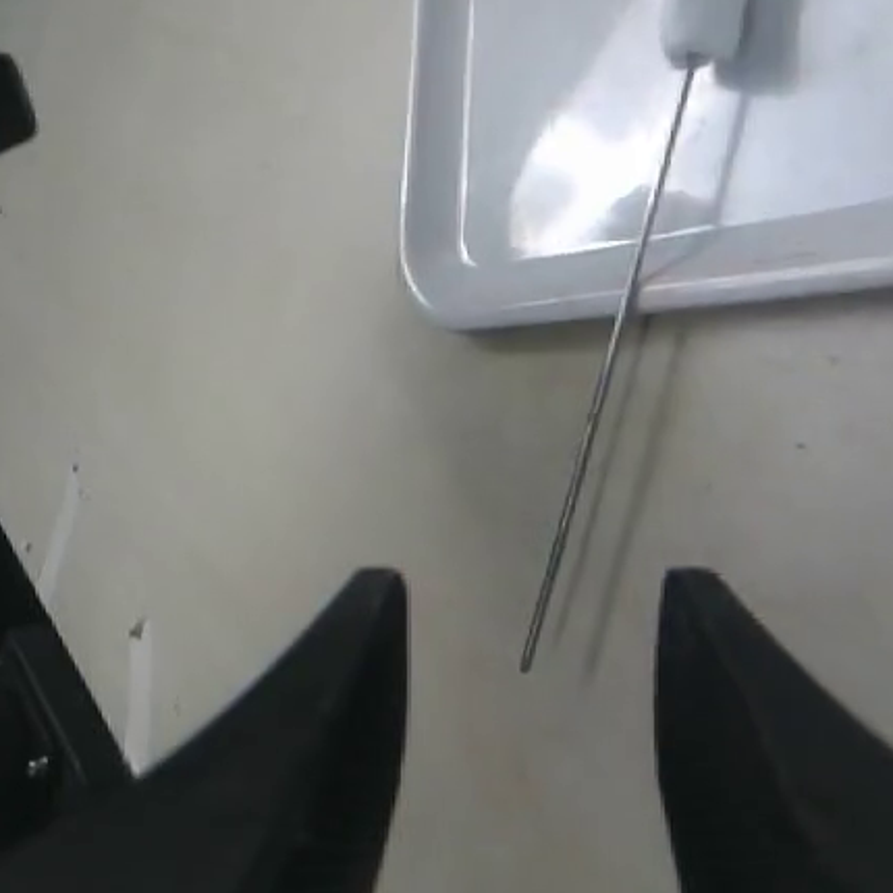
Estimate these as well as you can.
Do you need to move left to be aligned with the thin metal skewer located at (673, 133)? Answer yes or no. no
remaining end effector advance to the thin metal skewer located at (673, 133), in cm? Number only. 15
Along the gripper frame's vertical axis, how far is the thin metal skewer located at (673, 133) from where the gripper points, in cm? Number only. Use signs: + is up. 4
